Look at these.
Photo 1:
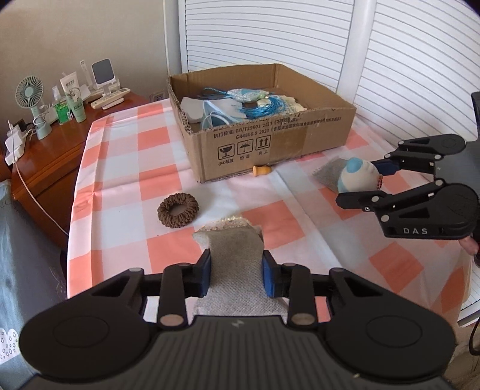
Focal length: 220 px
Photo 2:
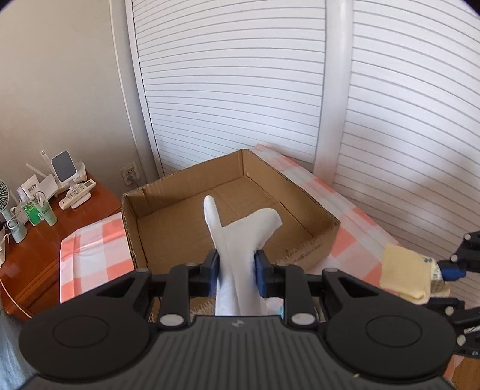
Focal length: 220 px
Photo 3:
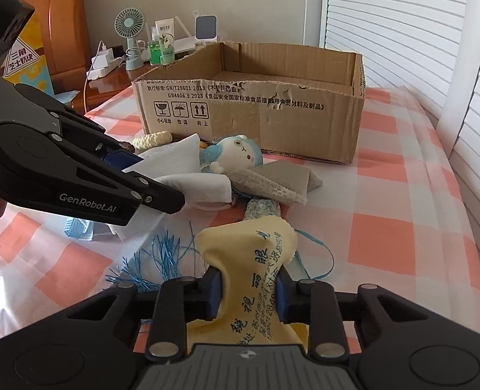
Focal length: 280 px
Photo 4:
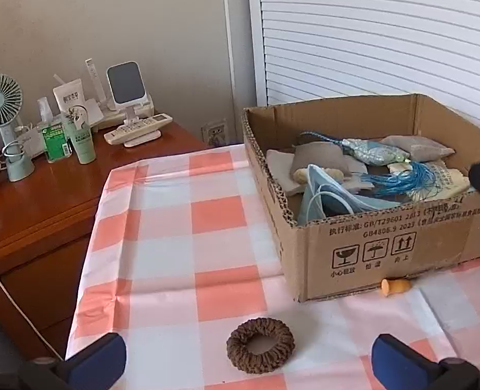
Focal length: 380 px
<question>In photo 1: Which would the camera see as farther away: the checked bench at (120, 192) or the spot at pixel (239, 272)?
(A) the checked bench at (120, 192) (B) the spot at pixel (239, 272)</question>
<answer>(A)</answer>
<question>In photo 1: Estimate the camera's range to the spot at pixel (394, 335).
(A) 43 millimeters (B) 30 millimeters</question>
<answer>(A)</answer>
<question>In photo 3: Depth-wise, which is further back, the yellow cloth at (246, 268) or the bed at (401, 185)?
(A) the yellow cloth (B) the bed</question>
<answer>(B)</answer>
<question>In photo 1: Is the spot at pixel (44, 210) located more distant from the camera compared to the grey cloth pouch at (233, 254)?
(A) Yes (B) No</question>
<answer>(A)</answer>
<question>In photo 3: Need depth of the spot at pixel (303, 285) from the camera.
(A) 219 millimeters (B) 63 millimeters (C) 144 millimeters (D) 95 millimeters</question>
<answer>(D)</answer>
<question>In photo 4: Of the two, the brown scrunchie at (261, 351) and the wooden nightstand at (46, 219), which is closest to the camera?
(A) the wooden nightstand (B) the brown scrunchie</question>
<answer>(B)</answer>
